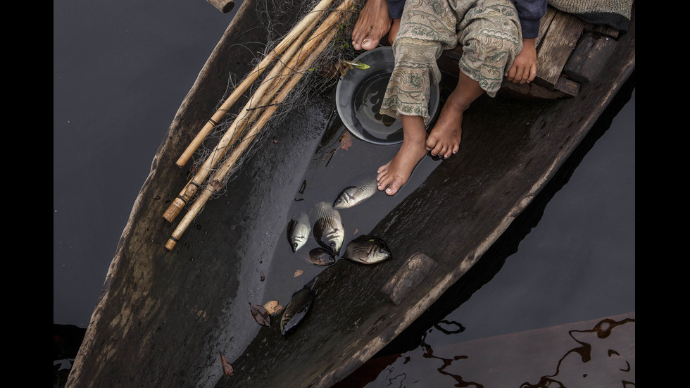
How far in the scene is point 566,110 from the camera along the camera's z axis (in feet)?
7.68

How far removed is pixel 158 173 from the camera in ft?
7.66

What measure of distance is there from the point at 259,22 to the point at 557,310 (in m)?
2.61

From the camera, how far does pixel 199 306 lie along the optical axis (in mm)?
2479

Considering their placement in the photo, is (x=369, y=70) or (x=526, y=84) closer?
(x=526, y=84)

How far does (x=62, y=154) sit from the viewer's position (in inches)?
124

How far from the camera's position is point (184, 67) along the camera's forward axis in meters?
3.30

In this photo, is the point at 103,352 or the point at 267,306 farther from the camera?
the point at 267,306

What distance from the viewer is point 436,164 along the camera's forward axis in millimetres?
2758

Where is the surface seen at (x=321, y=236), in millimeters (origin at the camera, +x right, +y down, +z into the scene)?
(-153, 278, 2703)

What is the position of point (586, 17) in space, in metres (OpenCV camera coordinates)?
(1.33, -0.97, 2.29)

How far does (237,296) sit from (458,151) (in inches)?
66.4

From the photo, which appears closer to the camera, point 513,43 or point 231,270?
point 513,43

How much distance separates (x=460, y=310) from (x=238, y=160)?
5.65 ft

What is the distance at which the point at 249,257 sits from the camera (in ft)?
9.00

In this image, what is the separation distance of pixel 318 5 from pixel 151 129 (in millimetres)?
1663

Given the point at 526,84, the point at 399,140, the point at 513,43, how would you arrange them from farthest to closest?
the point at 399,140 → the point at 526,84 → the point at 513,43

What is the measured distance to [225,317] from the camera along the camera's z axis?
2.57 m

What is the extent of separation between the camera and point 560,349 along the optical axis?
2.52m

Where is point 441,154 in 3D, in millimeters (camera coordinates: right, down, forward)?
(619, -252, 2668)

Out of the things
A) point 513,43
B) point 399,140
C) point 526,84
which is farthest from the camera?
point 399,140

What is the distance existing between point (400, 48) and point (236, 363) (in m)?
2.04

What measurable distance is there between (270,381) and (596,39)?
2599mm
